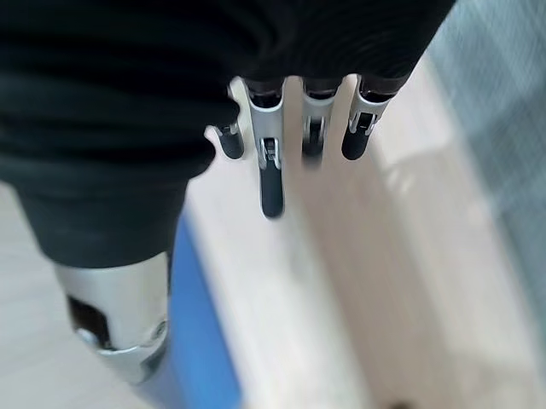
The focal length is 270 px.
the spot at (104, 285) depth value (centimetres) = 6.0
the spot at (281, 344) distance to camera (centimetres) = 24.6
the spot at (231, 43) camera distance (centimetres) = 5.3
